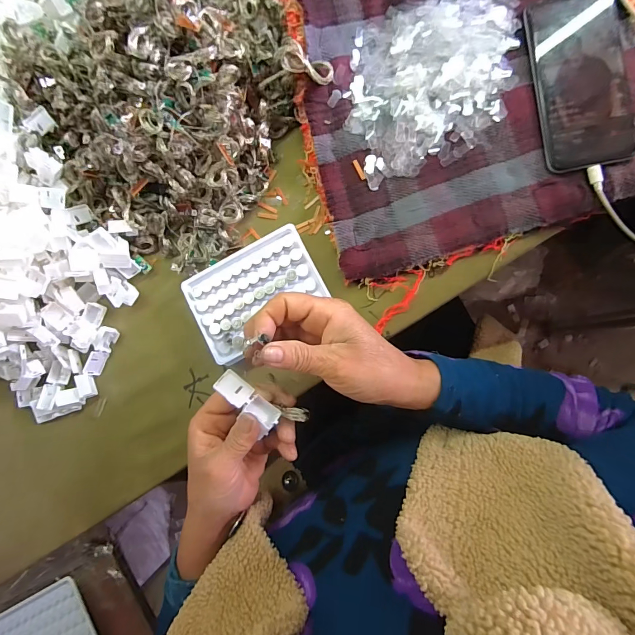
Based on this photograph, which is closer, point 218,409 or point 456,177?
point 218,409

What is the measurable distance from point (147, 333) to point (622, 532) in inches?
16.13

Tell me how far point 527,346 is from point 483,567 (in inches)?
40.03

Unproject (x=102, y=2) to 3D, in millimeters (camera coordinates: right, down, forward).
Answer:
(-189, -273, 335)

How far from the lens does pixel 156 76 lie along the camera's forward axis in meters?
0.344

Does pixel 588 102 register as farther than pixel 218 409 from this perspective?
Yes

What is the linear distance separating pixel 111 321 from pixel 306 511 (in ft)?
0.954

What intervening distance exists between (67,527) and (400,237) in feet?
1.553

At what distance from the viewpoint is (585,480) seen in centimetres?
21.4

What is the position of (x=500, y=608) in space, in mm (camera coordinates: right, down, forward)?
(72, 116, 137)

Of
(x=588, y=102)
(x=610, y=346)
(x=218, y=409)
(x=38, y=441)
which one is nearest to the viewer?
(x=218, y=409)

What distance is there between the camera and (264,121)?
0.380 meters

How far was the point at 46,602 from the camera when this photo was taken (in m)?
0.393

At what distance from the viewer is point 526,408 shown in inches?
11.39

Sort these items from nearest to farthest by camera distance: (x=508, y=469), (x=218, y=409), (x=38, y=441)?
(x=508, y=469) < (x=218, y=409) < (x=38, y=441)

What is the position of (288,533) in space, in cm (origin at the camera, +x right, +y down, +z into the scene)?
(-2.7, 19.6, 31.1)

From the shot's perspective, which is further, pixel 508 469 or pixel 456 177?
pixel 456 177

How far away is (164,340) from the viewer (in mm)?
392

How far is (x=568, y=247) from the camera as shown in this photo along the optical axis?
96.7 centimetres

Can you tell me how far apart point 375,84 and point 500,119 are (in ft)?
0.406

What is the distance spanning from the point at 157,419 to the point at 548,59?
20.45 inches

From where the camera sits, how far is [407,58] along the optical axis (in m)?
0.373

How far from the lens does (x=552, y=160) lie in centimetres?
35.1
